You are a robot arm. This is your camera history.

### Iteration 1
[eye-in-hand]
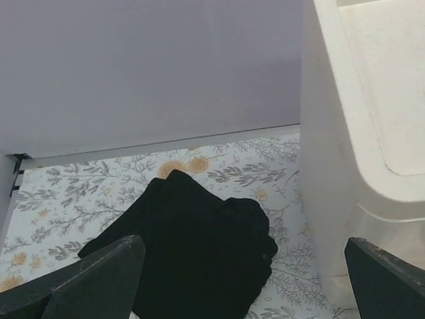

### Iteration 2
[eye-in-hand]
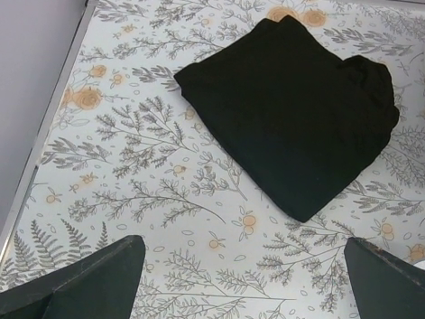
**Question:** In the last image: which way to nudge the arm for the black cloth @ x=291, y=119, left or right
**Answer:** right

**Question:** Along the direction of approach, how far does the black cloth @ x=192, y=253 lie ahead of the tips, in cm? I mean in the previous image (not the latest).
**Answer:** 14.3 cm

